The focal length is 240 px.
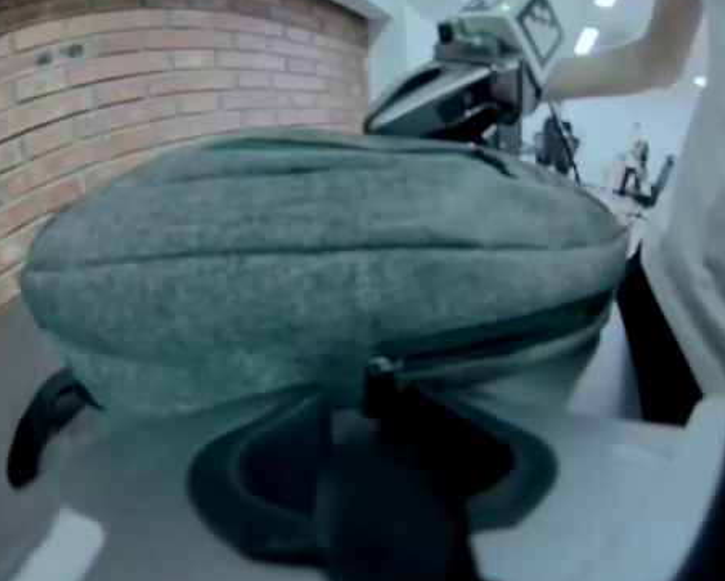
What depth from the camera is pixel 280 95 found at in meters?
0.595

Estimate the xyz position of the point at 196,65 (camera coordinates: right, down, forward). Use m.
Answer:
(-0.419, -0.540, 0.381)

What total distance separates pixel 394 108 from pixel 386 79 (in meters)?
1.051

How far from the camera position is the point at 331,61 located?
67.6 centimetres

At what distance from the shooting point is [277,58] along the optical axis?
1.727ft

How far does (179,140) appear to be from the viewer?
0.439 m

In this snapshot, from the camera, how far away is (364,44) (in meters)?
0.743

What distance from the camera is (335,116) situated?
796 millimetres

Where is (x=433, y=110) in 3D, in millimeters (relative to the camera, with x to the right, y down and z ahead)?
(50, -128, 141)

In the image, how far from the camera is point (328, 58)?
65.7cm

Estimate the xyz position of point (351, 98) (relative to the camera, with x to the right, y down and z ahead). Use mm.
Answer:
(-53, -787, 822)

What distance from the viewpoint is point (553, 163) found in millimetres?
2016

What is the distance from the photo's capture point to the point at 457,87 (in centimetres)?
12.7
